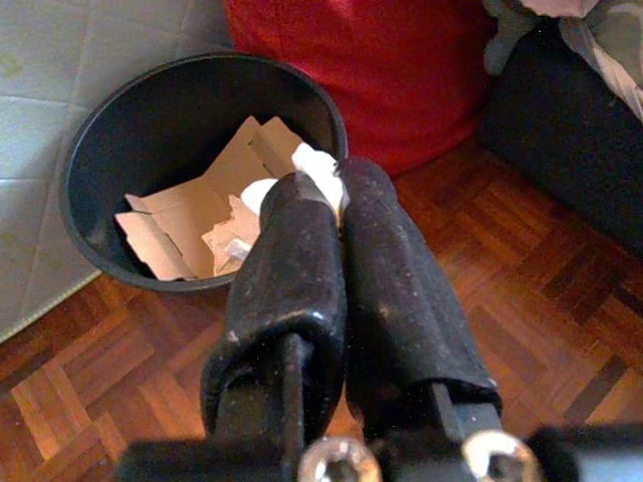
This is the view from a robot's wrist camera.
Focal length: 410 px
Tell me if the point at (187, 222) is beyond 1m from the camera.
No
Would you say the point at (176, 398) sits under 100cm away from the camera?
Yes
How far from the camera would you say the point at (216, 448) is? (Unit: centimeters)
4.7cm
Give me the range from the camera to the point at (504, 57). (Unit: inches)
23.0in
